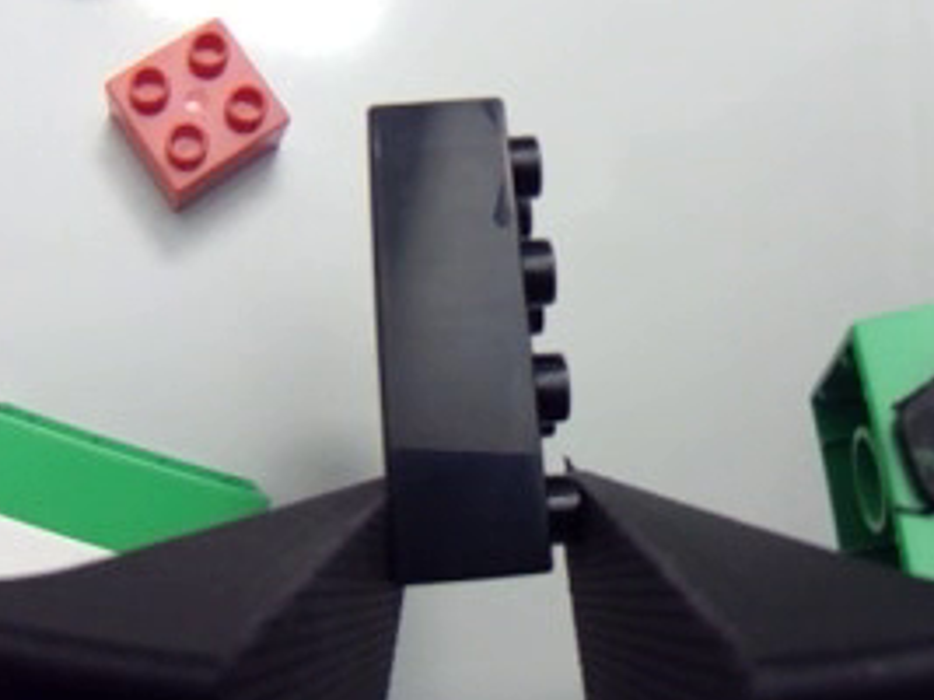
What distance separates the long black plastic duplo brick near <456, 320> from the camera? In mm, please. 113 mm
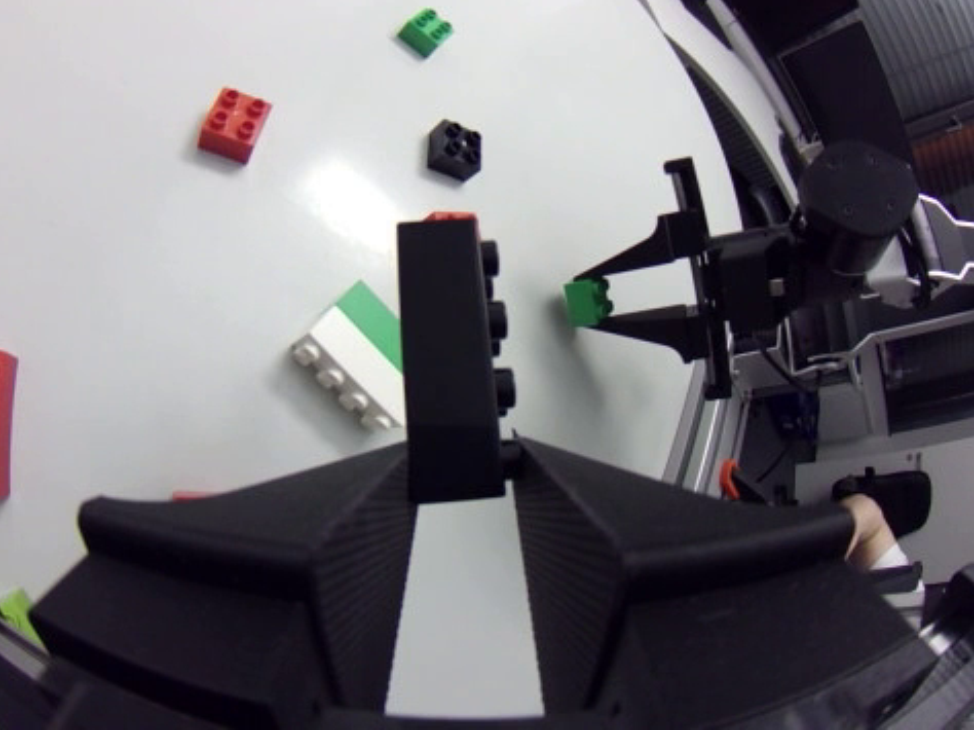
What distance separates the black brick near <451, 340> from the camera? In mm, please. 112 mm
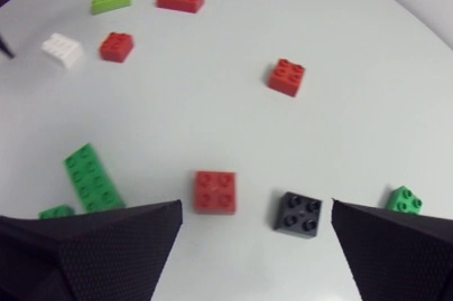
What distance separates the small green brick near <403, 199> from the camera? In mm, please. 215 mm
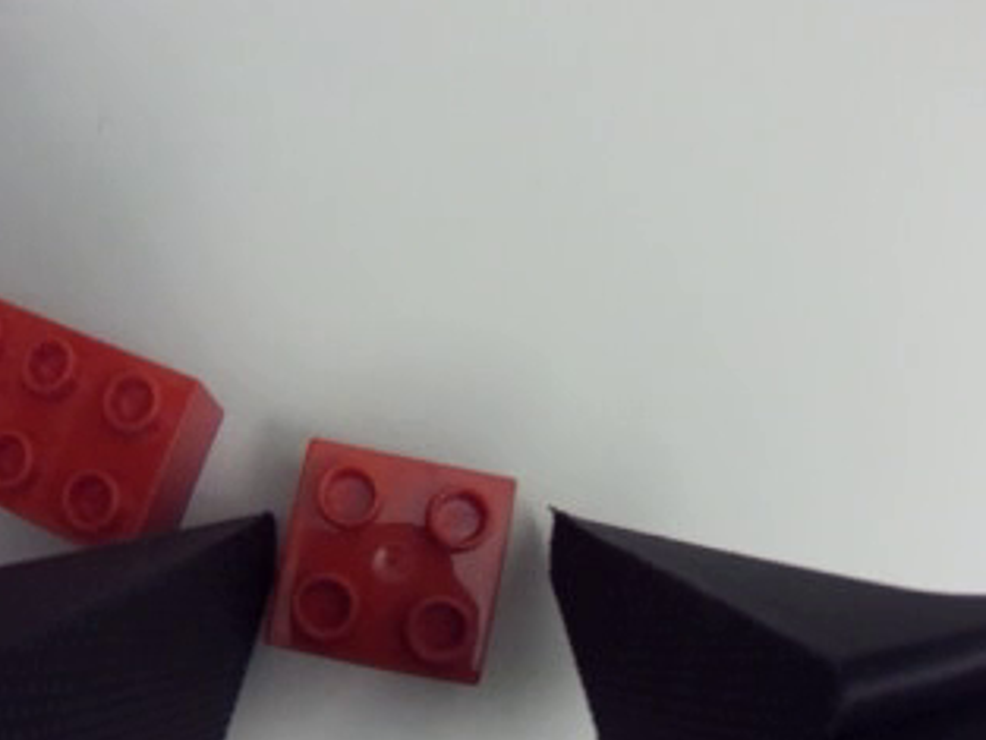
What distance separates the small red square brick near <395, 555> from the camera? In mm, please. 102 mm
